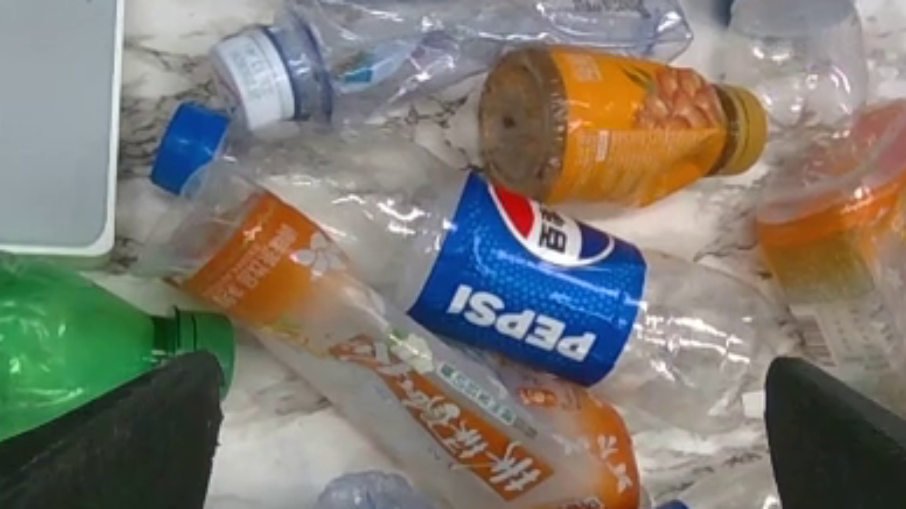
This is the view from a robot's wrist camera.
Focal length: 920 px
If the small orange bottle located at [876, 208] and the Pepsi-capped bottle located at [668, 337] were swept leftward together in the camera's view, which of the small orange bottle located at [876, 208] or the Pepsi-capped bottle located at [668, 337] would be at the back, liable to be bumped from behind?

The small orange bottle.

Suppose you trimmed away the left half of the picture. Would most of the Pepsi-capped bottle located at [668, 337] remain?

Yes.

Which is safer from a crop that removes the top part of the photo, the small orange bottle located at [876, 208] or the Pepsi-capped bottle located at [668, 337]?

The Pepsi-capped bottle.

